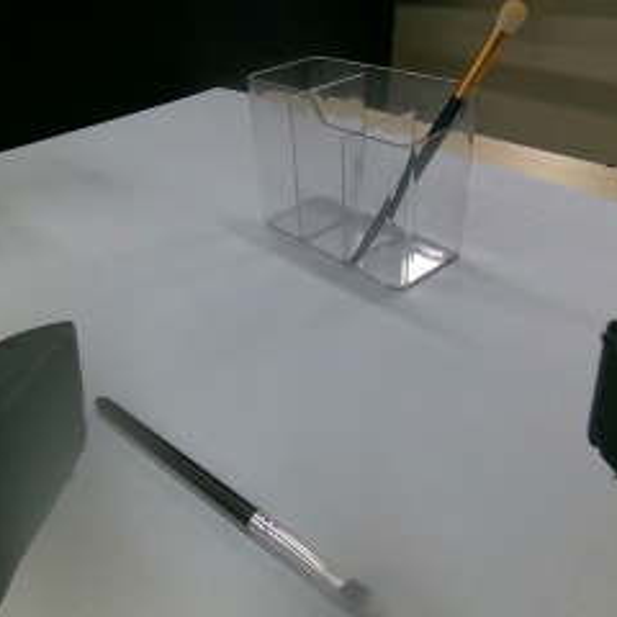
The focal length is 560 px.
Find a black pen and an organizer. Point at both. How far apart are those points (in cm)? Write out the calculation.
Black pen: pixel (345, 590), depth ≈ 17.9 cm
Organizer: pixel (317, 119), depth ≈ 30.0 cm
Gap across the image ≈ 19.2 cm
Depth gap = 30.0 − 17.9 = 12.1 cm
Straight-line distance = √(gap across the image² + depth gap²) = √(19.2² + 12.1²) = 22.7 cm
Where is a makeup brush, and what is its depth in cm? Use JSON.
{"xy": [464, 91], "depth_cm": 27.9}
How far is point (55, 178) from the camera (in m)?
0.50
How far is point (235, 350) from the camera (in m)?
0.28
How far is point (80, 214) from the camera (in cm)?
43.5
